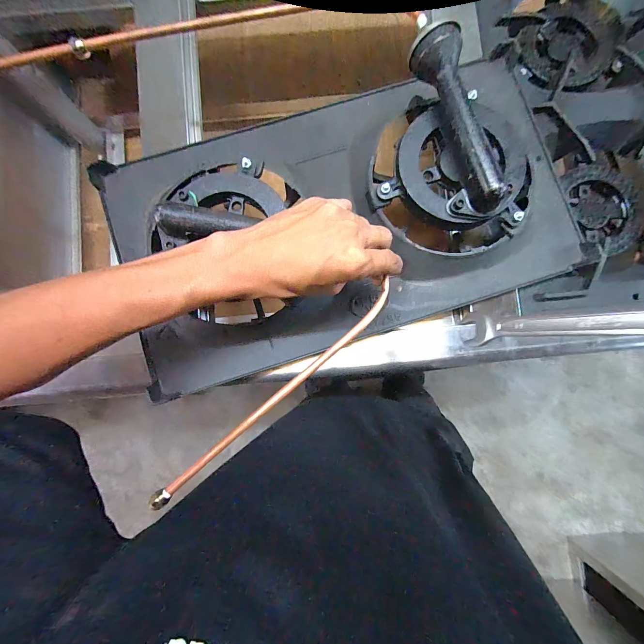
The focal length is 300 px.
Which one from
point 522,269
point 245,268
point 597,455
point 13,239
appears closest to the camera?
point 245,268

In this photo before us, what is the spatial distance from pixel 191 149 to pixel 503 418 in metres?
1.508

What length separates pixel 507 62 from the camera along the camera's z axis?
1.241 feet

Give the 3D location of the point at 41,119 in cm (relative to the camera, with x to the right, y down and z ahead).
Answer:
(-50.7, -36.6, 54.2)

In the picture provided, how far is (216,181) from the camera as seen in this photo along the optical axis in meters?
0.312

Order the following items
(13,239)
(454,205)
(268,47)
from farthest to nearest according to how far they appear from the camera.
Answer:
(13,239), (268,47), (454,205)

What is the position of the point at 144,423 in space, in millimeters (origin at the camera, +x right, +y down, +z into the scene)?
(-258, 147, 435)

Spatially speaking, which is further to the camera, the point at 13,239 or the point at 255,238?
the point at 13,239

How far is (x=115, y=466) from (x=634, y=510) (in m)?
1.882

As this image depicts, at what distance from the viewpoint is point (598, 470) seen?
1.266 m

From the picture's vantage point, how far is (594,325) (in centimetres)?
16.3

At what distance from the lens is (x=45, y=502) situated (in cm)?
21.3

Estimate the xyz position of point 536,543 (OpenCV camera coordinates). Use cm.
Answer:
(91.1, 94.0, 127.1)

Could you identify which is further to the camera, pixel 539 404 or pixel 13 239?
pixel 539 404

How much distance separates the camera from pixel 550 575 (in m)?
1.258

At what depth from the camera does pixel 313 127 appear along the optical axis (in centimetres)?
36.6

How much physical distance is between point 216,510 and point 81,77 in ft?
2.770

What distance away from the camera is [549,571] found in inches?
49.48

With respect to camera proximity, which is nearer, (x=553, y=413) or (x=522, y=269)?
(x=522, y=269)

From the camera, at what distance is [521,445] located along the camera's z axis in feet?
4.324

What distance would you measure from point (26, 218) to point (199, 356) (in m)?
0.422

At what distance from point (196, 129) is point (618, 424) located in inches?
68.31

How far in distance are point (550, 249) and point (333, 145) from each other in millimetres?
290
